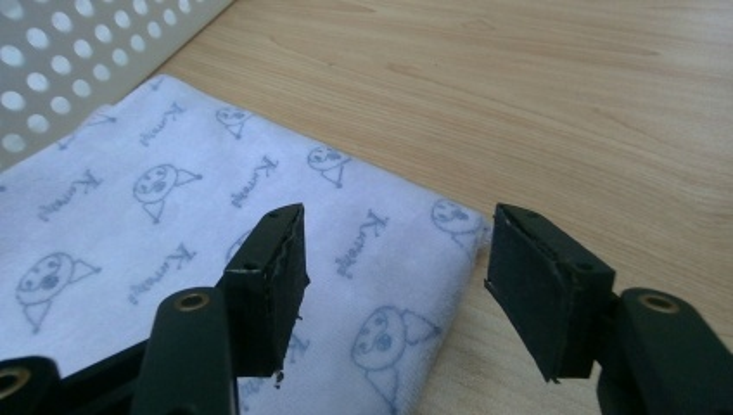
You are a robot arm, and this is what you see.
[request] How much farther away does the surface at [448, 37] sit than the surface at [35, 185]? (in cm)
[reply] 8.2
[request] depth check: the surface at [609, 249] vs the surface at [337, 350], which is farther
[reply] surface at [609, 249]
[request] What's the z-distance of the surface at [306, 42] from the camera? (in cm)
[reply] 25.1
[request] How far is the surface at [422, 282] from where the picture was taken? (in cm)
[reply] 12.1
